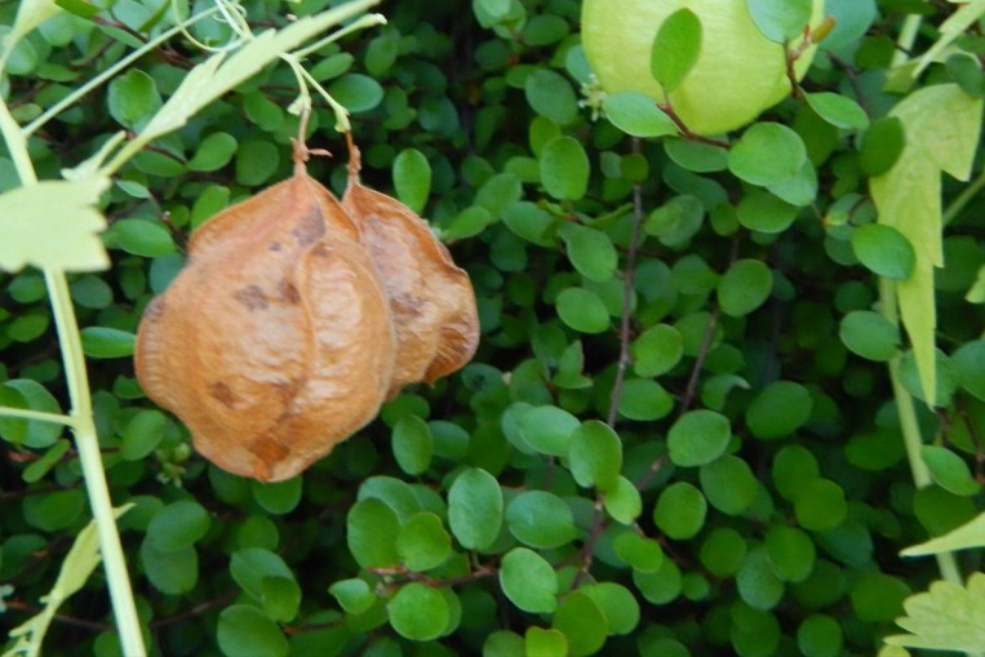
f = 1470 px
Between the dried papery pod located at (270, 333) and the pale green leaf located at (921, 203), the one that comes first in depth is the dried papery pod.
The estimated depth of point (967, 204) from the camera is 19 centimetres.
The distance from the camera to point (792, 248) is 20 centimetres.
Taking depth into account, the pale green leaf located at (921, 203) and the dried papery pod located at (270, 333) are 8 centimetres apart.
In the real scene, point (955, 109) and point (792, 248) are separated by 3 centimetres, point to point.
